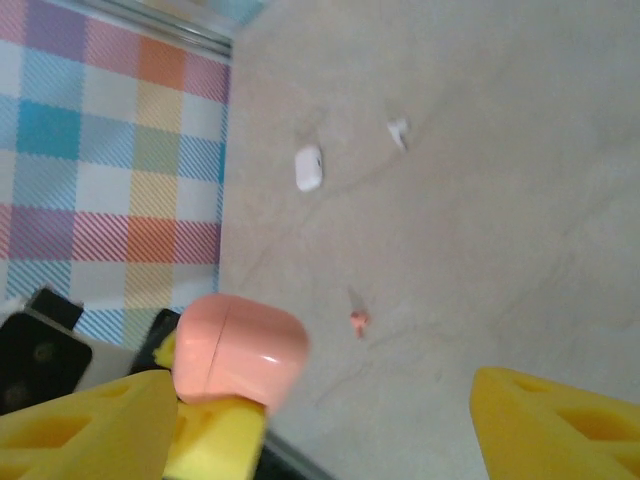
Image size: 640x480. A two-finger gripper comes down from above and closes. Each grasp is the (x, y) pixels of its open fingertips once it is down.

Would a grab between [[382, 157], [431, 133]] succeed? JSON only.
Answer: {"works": false, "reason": "misses"}

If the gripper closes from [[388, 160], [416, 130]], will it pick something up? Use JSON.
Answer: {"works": false, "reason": "misses"}

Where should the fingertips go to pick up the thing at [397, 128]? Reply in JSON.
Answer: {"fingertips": [[380, 141], [427, 113]]}

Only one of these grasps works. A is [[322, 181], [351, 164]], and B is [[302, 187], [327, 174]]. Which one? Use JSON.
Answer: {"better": "B", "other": "finger_hits_object"}

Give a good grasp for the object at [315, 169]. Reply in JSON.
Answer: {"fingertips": [[315, 197], [318, 139]]}

